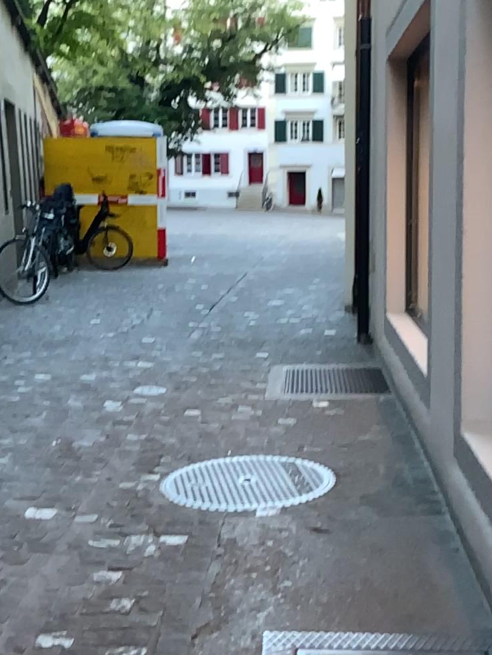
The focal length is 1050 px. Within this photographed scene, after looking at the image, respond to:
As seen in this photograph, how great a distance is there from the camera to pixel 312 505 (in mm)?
4084

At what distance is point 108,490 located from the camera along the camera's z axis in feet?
14.1

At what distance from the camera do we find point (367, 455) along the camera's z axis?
476 cm

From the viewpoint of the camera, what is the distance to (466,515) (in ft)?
11.6

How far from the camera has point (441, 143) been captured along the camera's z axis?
4100mm

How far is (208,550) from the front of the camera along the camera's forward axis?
361 centimetres

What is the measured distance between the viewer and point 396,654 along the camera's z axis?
9.14 feet

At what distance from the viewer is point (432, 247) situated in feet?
14.2
